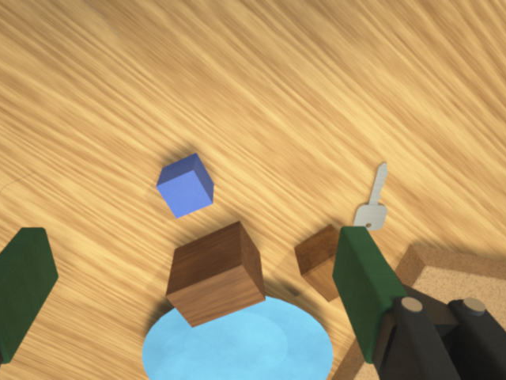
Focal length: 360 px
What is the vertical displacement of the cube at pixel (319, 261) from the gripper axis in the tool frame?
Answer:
The cube at pixel (319, 261) is 76 millimetres down.
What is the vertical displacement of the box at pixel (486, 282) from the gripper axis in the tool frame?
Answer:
The box at pixel (486, 282) is 96 millimetres down.
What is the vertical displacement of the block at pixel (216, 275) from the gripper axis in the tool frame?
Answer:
The block at pixel (216, 275) is 73 millimetres down.
